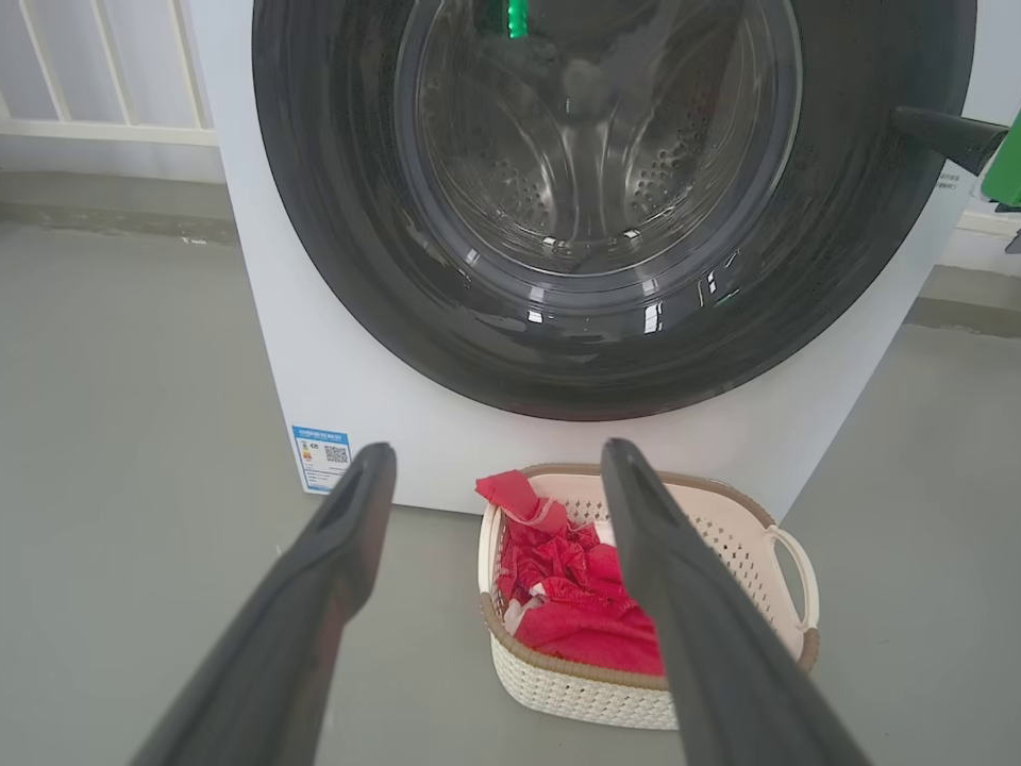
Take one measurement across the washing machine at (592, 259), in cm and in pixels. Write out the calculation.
Actual size ≈ 59.6 cm
Opposite edges: (246, 259), (936, 259)
Size in the image = 936 - 246 = 690 px
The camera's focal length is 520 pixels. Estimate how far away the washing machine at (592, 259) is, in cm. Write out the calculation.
Depth = focal length * actual size / size in the image = 520 * 59.6 / 690 = 44.9 cm
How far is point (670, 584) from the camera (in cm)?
7.1
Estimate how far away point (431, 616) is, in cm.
59.0
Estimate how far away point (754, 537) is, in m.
0.546
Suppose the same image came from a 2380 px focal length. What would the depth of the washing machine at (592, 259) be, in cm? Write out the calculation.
Depth = focal length * actual size / size in the image = 2380 * 59.6 / 690 = 205.6 cm
